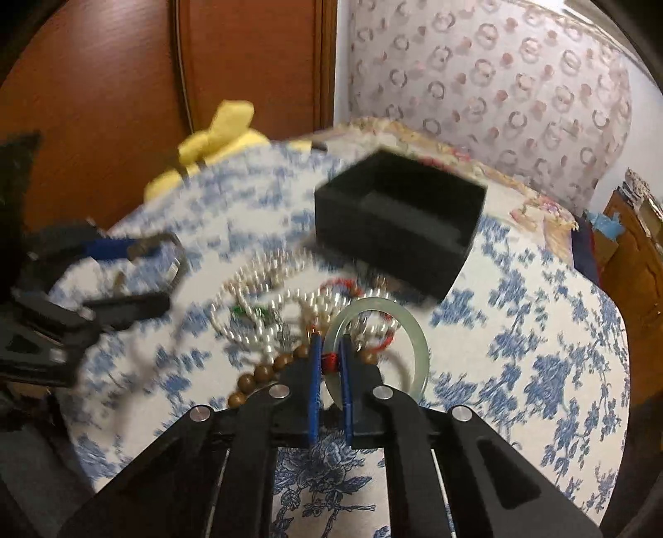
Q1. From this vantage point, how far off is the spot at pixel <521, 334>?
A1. approximately 17 cm

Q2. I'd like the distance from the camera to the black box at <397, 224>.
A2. approximately 17 cm

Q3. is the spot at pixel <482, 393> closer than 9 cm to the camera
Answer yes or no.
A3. no

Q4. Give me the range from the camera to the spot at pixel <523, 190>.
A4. approximately 93 cm

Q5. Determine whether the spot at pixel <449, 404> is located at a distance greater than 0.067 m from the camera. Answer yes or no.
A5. yes

